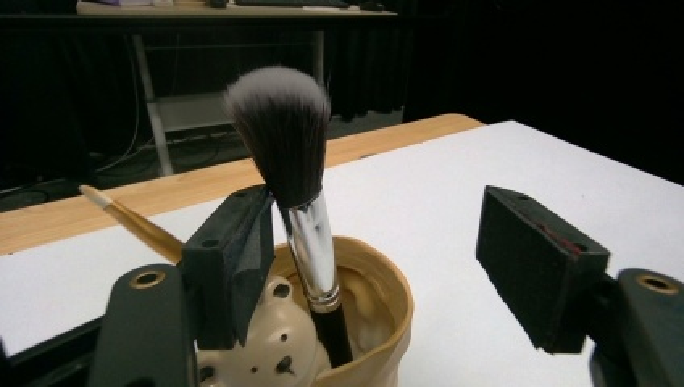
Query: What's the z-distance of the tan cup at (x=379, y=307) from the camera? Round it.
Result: about 16 centimeters
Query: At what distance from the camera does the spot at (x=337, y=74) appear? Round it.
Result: about 207 centimeters
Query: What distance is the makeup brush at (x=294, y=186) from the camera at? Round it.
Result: about 9 centimeters
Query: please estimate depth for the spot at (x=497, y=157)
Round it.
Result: about 43 centimeters
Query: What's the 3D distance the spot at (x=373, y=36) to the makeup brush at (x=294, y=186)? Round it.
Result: about 221 centimeters
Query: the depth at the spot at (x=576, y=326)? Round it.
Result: about 7 centimeters
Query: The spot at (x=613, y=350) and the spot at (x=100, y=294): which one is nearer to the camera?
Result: the spot at (x=613, y=350)
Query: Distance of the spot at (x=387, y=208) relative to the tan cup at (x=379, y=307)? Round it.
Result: about 17 centimeters
